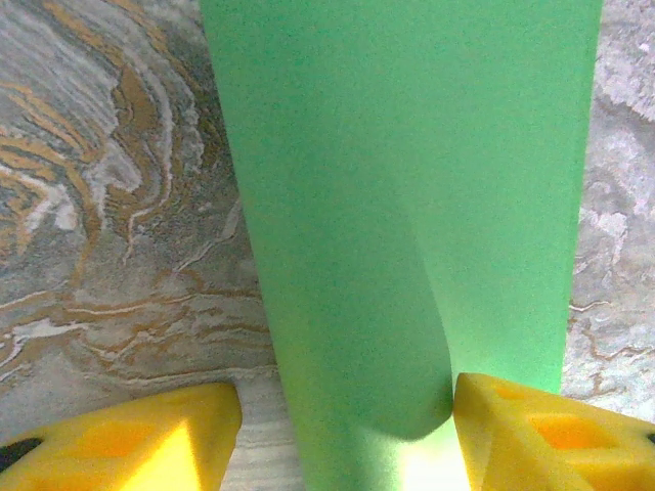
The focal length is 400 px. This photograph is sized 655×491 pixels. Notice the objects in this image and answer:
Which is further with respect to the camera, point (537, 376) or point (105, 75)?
point (537, 376)

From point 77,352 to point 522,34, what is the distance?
0.113 m

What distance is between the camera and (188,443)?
0.236 feet

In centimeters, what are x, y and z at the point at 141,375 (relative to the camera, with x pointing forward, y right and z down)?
(8.2, -3.9, 2.7)

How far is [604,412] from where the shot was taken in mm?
69

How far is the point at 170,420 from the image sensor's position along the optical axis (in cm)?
6.9

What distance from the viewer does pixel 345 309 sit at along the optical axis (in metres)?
0.090

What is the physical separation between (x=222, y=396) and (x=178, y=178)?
48 millimetres

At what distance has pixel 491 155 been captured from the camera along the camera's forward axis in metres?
0.093

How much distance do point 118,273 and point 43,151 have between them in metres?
0.024

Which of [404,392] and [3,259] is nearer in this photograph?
[3,259]

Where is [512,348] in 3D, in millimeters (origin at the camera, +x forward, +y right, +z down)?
(115, 52, 29)

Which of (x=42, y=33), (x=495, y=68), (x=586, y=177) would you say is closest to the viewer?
(x=42, y=33)

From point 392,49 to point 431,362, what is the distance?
0.074 meters

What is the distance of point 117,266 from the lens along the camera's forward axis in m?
0.074

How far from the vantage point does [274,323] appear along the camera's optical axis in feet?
0.291

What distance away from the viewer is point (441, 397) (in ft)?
0.351

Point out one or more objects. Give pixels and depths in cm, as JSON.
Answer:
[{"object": "paper", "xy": [408, 205], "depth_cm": 8.9}]
